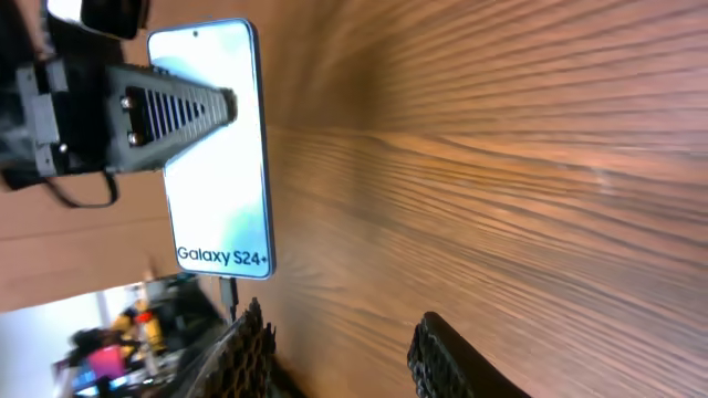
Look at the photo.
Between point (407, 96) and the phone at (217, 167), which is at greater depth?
point (407, 96)
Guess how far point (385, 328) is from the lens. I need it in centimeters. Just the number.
33.0
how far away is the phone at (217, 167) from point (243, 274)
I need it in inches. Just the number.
2.7
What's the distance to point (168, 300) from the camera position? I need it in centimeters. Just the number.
259.2
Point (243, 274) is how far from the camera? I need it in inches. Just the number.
8.9
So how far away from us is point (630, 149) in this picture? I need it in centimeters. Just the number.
16.5
